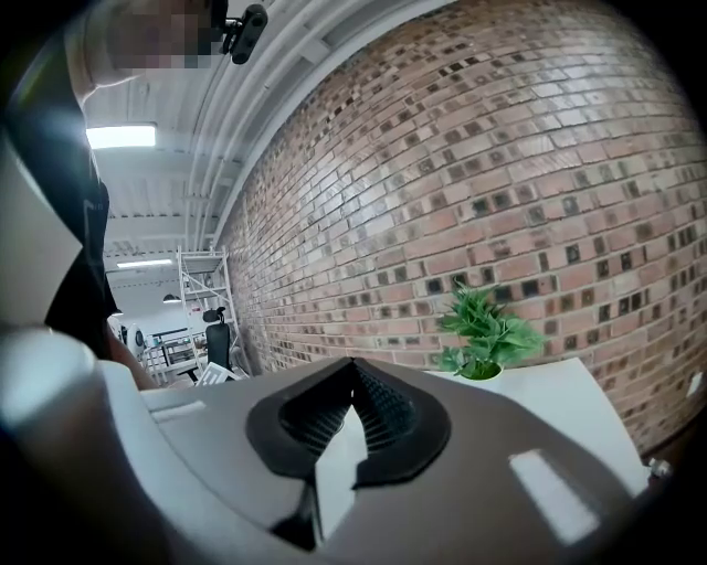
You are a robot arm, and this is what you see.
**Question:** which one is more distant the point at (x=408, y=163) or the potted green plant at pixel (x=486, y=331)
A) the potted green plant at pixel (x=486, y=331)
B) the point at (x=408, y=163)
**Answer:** B

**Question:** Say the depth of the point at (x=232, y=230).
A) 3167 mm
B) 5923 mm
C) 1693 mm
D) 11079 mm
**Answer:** C

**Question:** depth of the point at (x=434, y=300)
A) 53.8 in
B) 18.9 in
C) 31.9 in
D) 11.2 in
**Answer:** B

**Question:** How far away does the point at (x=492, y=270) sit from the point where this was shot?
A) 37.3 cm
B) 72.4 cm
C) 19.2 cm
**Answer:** A

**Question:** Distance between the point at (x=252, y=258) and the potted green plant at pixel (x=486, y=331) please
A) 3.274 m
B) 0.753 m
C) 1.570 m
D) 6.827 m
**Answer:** C

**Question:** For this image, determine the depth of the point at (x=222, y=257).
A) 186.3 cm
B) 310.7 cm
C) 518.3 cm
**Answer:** A

